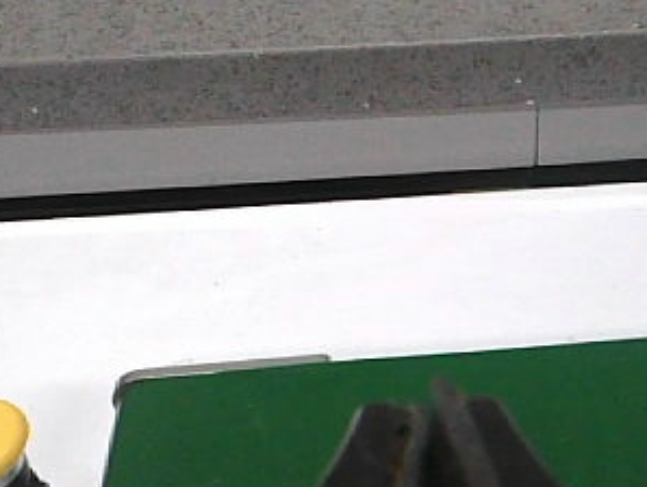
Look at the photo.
the spot at (626, 479) distance from lens (cm): 35
the spot at (44, 198) camera range (cm): 60
nearer item, the spot at (387, 375) vs the spot at (361, 103): spot at (387, 375)
3D distance between the spot at (391, 392) and the spot at (361, 103) (cm): 20
Distance (the spot at (229, 70), the spot at (44, 198)) (cm): 14
the spot at (391, 392) camera depth (cm): 39
